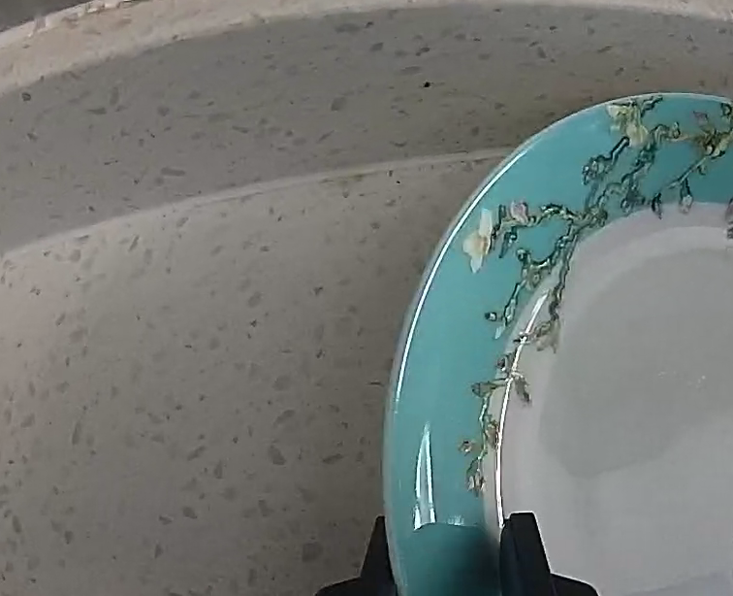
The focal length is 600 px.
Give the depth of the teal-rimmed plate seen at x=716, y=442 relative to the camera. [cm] 12.6cm
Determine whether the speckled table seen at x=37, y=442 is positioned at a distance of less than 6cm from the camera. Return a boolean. False
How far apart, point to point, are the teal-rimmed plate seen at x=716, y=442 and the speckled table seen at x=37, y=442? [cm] 16.1cm
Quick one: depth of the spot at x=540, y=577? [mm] 84mm
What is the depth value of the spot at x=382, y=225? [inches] 5.5in
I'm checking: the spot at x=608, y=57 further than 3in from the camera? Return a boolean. True
